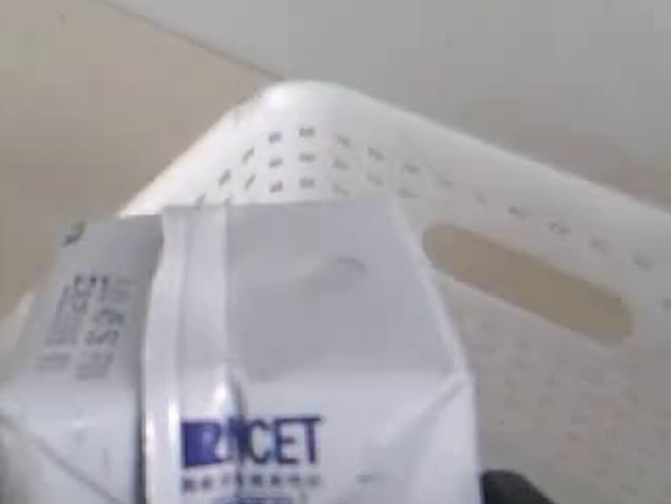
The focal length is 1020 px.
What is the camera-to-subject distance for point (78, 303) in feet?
0.320

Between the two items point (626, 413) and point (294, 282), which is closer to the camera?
point (294, 282)

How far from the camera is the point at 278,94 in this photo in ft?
0.855

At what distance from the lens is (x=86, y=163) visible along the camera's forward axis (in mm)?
383

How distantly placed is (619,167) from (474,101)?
5.3 centimetres

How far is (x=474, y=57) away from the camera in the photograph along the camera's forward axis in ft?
1.125

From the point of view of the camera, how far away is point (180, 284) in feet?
0.319

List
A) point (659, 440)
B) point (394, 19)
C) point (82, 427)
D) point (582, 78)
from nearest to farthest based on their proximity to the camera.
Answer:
point (82, 427)
point (659, 440)
point (582, 78)
point (394, 19)

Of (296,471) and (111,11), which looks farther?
(111,11)

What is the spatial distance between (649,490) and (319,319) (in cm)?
20.1

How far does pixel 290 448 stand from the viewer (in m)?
0.085

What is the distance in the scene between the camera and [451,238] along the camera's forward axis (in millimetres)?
266

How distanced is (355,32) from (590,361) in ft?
0.533

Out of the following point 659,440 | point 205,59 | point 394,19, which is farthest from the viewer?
point 205,59

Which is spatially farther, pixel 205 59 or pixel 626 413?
pixel 205 59

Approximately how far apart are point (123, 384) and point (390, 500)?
25 mm

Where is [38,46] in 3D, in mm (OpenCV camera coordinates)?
(-127, -88, 433)

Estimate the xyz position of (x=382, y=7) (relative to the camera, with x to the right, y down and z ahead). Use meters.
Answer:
(0.016, -0.083, 0.353)

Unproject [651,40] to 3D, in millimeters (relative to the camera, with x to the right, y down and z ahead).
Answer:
(89, -60, 302)

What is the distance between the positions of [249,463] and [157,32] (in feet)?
1.236

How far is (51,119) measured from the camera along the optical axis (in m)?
0.401

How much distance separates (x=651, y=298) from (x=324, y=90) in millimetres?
92

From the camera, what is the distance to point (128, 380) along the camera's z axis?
8.6 cm
